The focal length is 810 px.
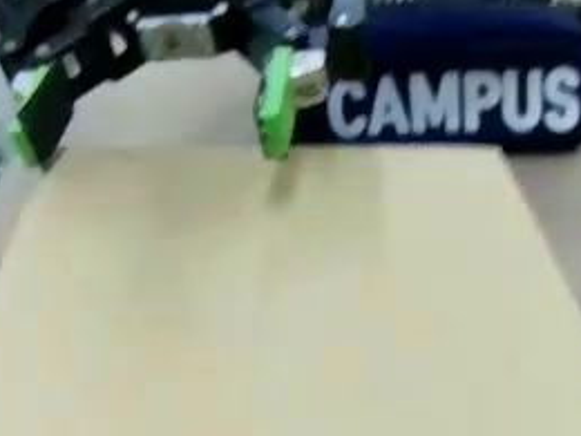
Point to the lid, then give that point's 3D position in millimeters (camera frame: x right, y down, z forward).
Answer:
(253,387), at (-10, 44, 209)

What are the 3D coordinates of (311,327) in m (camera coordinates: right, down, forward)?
(0.006, 0.031, 0.231)

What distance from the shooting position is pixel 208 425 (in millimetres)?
196

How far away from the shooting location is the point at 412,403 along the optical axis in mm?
205

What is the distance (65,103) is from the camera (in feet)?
1.026

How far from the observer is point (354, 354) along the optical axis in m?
0.221

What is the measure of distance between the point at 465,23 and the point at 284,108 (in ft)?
0.740

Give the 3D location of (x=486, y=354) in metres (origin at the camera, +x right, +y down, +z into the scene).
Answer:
(0.055, 0.037, 0.221)

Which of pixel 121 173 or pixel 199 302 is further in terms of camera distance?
pixel 121 173

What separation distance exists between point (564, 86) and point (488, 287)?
257mm

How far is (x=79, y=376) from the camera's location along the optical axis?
0.694ft

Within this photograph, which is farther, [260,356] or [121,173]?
[121,173]

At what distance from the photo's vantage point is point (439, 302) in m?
0.241

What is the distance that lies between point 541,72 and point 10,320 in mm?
346

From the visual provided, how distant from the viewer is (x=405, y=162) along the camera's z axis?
1.049 feet

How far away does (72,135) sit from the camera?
1.979ft

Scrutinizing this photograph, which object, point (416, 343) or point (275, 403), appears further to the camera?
point (416, 343)
